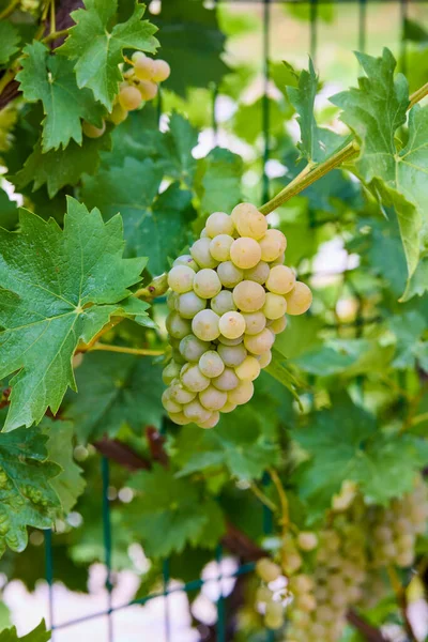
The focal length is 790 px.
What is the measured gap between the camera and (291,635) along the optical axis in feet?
3.86

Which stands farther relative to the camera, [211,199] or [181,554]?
[181,554]

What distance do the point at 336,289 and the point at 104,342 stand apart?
0.66 m

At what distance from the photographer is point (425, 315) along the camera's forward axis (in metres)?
1.18

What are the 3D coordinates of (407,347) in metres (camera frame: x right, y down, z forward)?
(0.26, 0.04, 1.07)

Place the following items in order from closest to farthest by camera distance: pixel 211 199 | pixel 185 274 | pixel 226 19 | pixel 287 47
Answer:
pixel 185 274, pixel 211 199, pixel 226 19, pixel 287 47

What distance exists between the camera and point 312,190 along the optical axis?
1183mm

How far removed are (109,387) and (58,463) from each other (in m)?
0.29

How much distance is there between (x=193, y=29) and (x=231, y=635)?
124 centimetres

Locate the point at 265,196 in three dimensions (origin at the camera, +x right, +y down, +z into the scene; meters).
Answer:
(0.07, -0.18, 1.11)

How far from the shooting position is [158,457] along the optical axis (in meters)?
1.13

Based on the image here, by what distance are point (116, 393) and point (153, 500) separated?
184 millimetres

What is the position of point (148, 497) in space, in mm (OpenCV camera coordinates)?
(-90, 241, 1081)

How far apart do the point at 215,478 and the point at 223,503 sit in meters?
0.22

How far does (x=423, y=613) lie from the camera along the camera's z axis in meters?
2.19

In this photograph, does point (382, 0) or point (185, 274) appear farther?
point (382, 0)

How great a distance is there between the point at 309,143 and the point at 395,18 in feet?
18.9

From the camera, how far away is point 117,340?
38.8 inches

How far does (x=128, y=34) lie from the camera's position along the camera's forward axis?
65 cm

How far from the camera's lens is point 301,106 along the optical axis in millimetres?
605

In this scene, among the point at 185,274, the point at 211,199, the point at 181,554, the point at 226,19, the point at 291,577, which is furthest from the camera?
the point at 226,19

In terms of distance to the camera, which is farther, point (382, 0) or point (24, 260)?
point (382, 0)

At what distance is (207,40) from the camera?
1.08m
